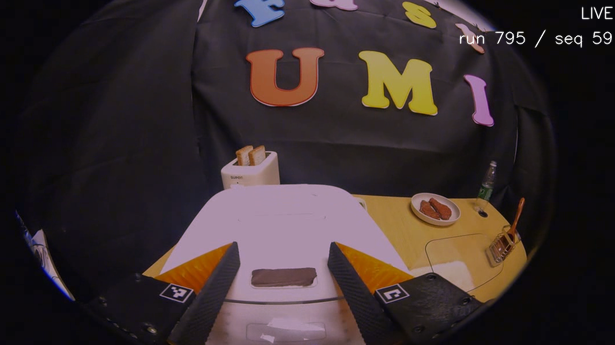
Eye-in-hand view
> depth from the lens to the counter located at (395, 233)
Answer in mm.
The z-distance from the camera to the counter located at (395, 233) is 415 mm.
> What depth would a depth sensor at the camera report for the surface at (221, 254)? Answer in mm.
The surface at (221, 254) lies at roughly 120 mm from the camera.
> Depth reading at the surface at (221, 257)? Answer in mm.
The camera depth at the surface at (221, 257) is 115 mm.
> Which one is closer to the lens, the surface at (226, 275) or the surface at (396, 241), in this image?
Of the surface at (226, 275) and the surface at (396, 241), the lower depth value goes to the surface at (226, 275).
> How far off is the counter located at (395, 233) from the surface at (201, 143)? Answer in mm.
The actual distance between the surface at (201, 143) and the counter located at (395, 233) is close to 816 mm.
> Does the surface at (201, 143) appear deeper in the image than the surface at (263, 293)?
yes
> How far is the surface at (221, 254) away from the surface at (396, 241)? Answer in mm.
The surface at (221, 254) and the surface at (396, 241) are 409 mm apart.
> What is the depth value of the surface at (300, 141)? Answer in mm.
In camera coordinates, the surface at (300, 141) has a depth of 688 mm.
